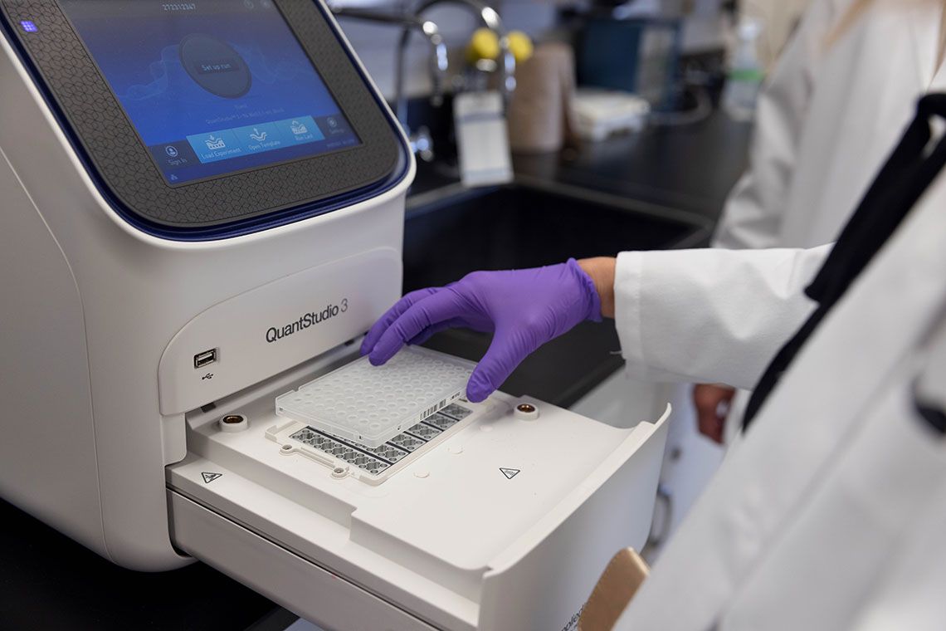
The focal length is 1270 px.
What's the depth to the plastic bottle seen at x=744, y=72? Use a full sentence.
Measured from the camera, the plastic bottle seen at x=744, y=72 is 249.3 centimeters away.
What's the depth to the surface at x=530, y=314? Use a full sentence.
Measured from the camera, the surface at x=530, y=314 is 98.3 centimeters away.
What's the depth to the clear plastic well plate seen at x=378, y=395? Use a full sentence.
Measured from the camera, the clear plastic well plate seen at x=378, y=395 is 88.7 centimeters away.
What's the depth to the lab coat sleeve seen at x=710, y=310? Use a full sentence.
Measured from the camera, the lab coat sleeve seen at x=710, y=310 is 97.6 centimeters away.
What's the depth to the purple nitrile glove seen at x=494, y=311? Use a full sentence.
Measured from the camera, the purple nitrile glove seen at x=494, y=311 is 99.6 centimeters away.
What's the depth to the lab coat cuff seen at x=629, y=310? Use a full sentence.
Measured from the camera, the lab coat cuff seen at x=629, y=310 is 100.2 centimeters away.
